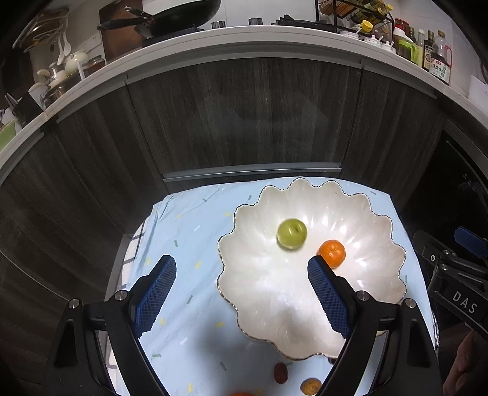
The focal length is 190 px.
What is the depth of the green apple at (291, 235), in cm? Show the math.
Actual size ~ 5.0 cm
Opposite edges: (288, 249), (295, 218)
Size in the image = sqrt((295 - 288)**2 + (249 - 218)**2) = 32 px
Distance from the camera = focal length * actual size / size in the image = 190 * 5.0 / 32 = 29.7 cm
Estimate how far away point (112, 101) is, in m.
0.356
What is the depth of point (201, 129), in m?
0.456
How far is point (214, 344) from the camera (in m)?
0.214
